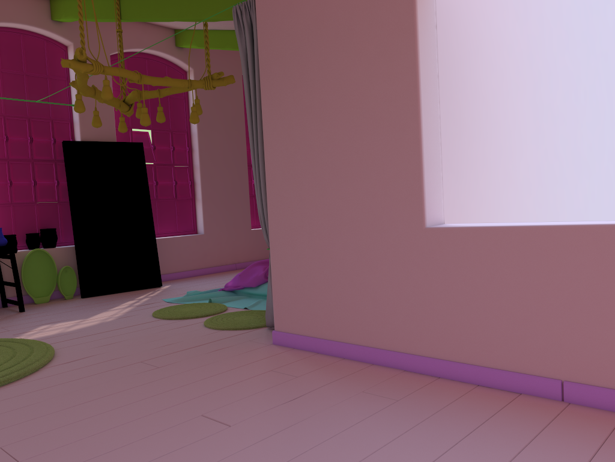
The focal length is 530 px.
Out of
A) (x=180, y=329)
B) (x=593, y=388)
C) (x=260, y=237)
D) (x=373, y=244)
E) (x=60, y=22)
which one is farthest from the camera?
(x=260, y=237)

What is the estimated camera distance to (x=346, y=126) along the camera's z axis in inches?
143

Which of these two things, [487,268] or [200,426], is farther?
[487,268]

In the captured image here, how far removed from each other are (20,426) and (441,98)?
3.21m

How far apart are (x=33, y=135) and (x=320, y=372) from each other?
235 inches

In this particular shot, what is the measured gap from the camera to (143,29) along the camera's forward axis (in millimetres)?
8412

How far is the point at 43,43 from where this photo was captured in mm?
7503

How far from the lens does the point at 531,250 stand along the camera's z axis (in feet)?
9.38

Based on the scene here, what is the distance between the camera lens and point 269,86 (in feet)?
13.5

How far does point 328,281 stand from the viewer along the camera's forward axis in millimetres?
3856

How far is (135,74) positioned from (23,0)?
3.44 meters

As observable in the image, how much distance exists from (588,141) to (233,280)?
14.9 feet

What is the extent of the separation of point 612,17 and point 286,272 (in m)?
5.81

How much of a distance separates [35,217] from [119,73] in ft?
11.6

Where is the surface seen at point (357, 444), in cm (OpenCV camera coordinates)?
(23, 95, 244)

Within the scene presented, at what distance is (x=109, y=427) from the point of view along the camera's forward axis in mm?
2784

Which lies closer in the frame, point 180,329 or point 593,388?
point 593,388

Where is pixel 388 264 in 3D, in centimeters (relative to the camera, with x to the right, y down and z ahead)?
(53, 18, 349)

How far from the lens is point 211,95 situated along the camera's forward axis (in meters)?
9.38

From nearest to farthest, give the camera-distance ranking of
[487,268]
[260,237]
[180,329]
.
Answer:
[487,268] → [180,329] → [260,237]

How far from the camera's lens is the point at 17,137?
7249mm

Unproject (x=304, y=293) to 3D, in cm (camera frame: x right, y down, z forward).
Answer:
(-3, 42, 403)

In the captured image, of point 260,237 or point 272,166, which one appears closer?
point 272,166
